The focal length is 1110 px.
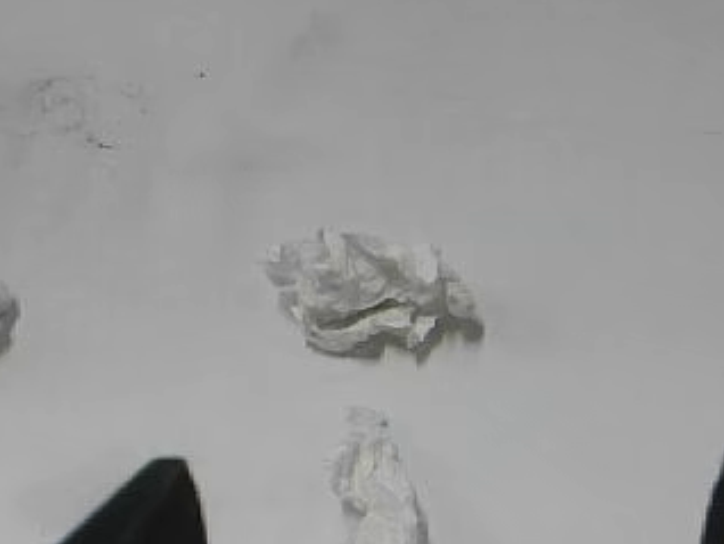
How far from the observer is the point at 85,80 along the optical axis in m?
0.45

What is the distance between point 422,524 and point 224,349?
0.09m

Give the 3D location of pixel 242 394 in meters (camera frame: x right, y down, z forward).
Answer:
(-0.038, 0.039, 0.361)

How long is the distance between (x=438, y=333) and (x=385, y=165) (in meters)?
0.08

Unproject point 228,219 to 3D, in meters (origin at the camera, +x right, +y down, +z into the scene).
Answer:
(-0.047, -0.019, 0.408)

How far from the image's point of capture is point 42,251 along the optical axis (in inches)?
15.73

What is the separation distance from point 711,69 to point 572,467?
0.20m

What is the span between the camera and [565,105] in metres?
0.44

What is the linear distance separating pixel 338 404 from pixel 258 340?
0.120ft

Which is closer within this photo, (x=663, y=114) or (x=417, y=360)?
(x=417, y=360)

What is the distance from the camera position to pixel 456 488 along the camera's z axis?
33.7 cm

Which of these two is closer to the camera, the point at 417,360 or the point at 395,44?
the point at 417,360

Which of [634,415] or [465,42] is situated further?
[465,42]

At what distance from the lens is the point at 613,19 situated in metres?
0.47

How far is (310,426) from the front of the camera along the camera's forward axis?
0.35 meters

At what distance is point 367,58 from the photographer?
463mm

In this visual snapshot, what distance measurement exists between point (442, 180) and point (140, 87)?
4.97 inches

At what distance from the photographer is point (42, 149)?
1.414 ft

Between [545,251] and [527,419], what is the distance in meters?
0.07

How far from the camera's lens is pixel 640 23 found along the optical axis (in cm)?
47.3

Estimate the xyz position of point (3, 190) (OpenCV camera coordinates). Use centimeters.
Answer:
(-12.7, -2.9, 41.8)
